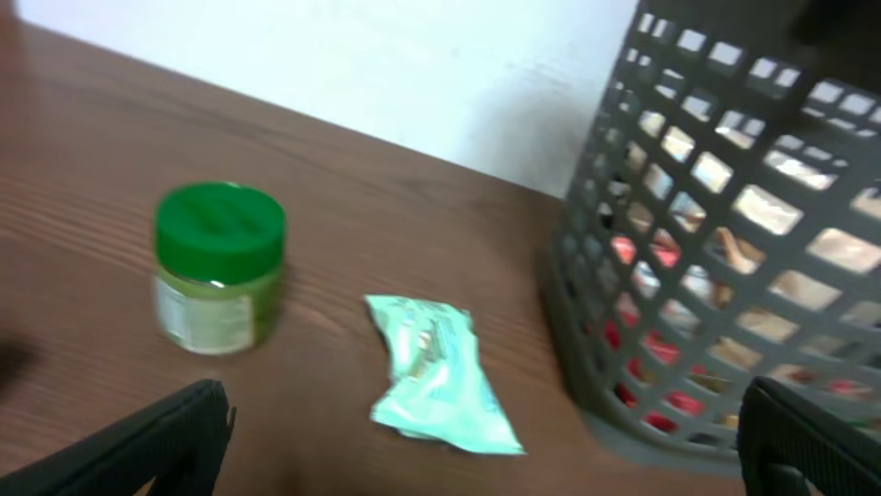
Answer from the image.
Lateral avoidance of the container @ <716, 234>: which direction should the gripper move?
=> Left.
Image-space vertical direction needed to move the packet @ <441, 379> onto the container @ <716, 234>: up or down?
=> Up.
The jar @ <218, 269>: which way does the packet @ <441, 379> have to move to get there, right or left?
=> Left.
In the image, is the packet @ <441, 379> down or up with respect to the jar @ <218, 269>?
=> Down.
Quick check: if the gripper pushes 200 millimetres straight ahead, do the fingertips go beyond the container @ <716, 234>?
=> Yep.
